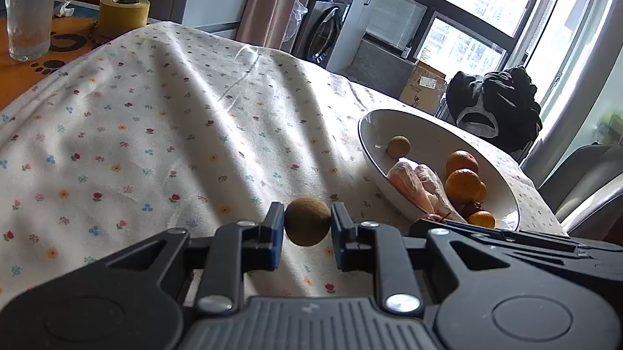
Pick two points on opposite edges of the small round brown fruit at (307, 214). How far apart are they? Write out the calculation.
Actual size: about 2.3 cm
Edge pixels: (307, 197), (307, 246)
Size in the image = 246 - 197 = 49 px
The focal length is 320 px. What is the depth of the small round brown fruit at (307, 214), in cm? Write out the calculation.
Distance = focal length * actual size / size in the image = 320 * 2.3 / 49 = 15.0 cm
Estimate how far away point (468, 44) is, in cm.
252.6
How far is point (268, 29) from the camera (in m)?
1.24
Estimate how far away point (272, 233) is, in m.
0.11
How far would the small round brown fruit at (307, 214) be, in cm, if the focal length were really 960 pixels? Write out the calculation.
Distance = focal length * actual size / size in the image = 960 * 2.3 / 49 = 45.1 cm
